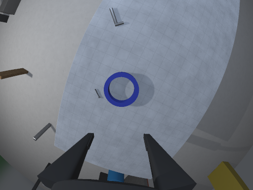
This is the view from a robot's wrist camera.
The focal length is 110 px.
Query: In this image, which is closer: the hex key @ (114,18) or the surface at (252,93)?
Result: the hex key @ (114,18)
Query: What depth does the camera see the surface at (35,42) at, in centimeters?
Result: 108.6 centimeters
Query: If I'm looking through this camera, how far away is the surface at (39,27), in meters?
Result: 1.030 meters
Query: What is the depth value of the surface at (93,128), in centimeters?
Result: 38.7 centimeters
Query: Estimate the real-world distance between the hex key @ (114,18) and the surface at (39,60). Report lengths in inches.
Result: 56.7 inches
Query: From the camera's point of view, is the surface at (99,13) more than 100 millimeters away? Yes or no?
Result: yes
